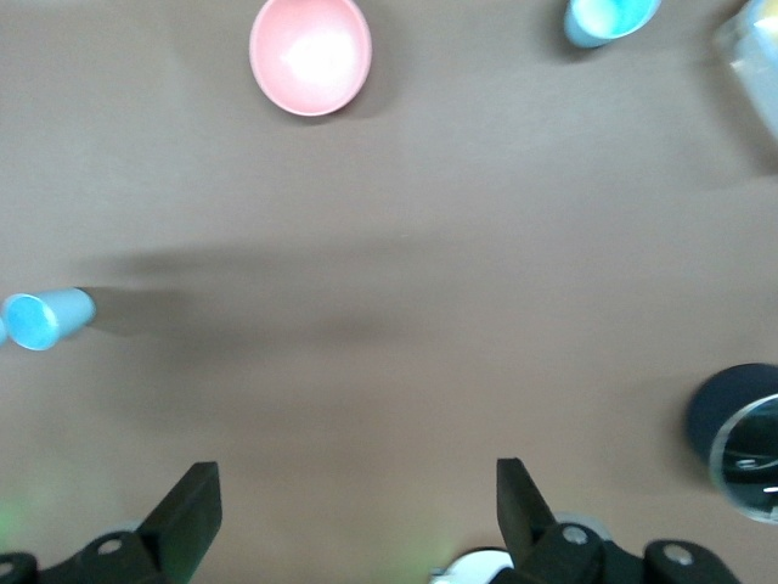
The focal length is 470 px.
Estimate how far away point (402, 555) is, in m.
0.73
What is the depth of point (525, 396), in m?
0.64
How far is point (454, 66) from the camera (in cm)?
54.7
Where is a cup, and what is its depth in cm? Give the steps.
Pixel: (39, 319)
Edges: (46, 290), (52, 346)
Span in pixels = √((52 − 46)² + (346 − 290)²) = 56 px
True span ≈ 7.6 cm
Depth = focal length × true span / span in pixels = 470 × 7.6 / 56 = 63.8 cm
